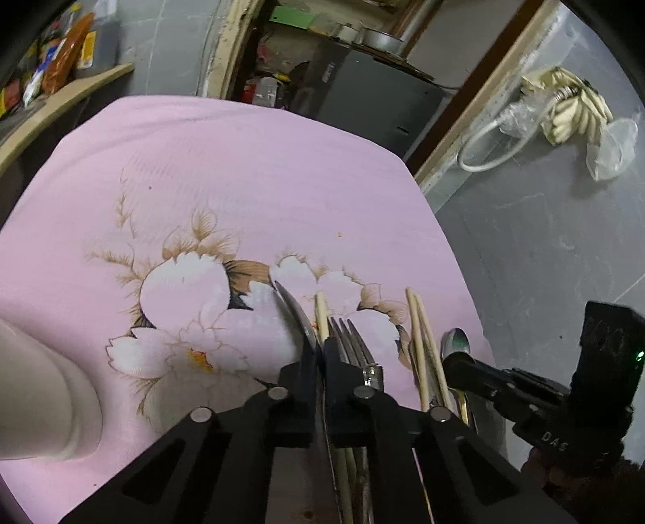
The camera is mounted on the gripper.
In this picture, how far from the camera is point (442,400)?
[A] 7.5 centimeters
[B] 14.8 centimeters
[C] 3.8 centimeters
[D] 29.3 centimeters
B
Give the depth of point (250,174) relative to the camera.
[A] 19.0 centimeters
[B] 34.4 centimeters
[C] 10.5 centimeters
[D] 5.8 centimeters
A
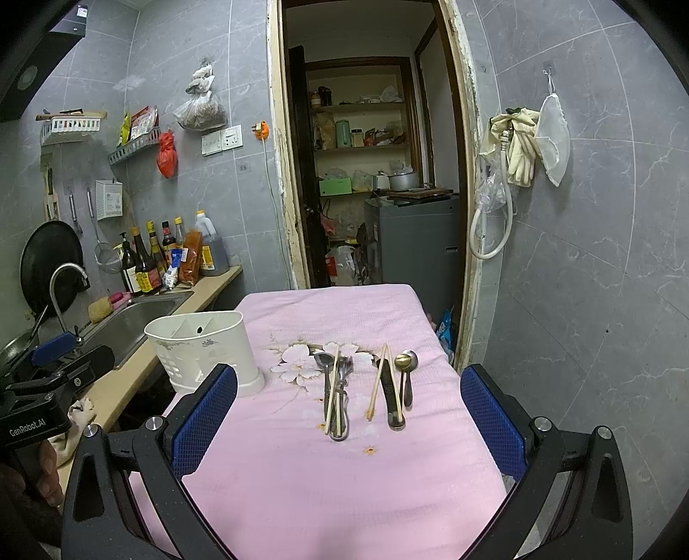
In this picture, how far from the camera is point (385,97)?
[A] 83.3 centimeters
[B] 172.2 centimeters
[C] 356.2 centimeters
B
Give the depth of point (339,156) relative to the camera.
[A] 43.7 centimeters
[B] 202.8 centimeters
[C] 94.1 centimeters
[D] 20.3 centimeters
B
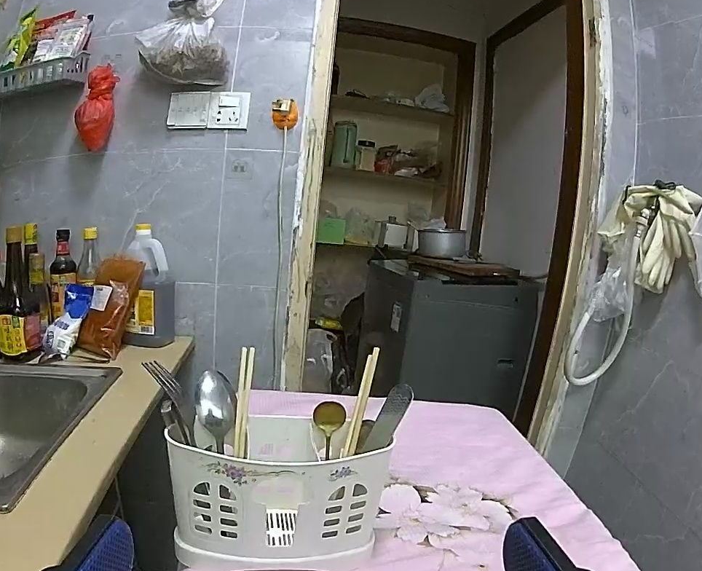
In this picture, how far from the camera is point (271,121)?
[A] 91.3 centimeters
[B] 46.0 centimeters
A
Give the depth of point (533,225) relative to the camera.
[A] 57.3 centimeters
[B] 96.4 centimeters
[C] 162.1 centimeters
C
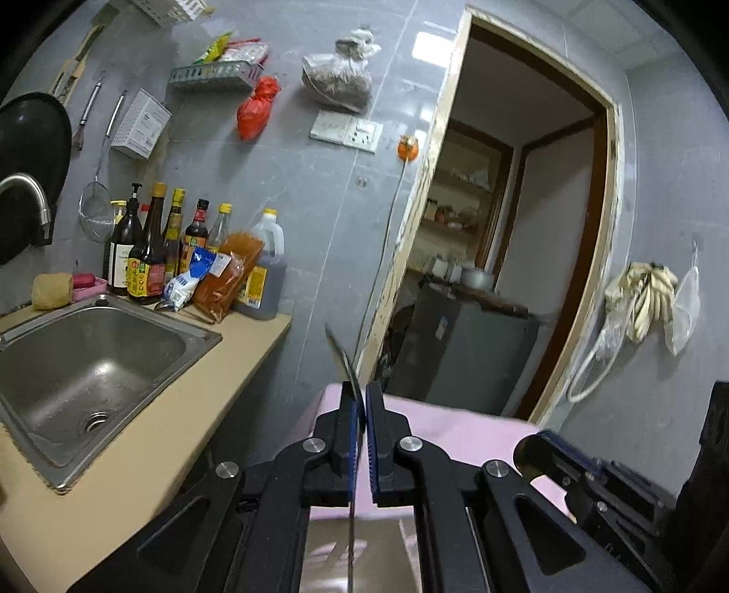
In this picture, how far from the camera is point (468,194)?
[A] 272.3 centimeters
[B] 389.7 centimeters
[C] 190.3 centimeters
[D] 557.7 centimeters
C
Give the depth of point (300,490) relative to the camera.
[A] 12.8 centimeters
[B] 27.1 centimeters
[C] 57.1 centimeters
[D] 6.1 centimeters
D
